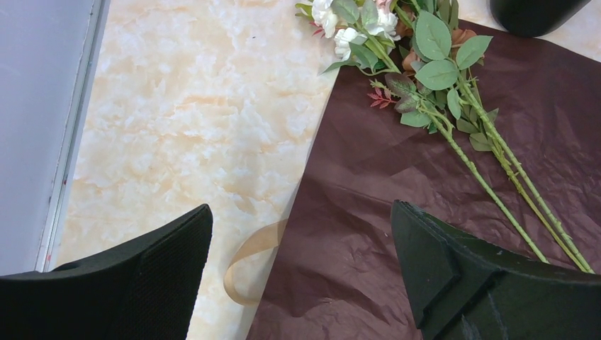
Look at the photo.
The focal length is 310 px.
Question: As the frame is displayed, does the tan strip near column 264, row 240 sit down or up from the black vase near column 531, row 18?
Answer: down

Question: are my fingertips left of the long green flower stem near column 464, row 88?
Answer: yes

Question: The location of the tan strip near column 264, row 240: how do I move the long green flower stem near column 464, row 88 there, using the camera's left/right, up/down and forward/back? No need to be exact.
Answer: left by 22 cm, down by 17 cm, forward by 1 cm

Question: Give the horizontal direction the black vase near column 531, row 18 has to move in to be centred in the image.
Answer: left

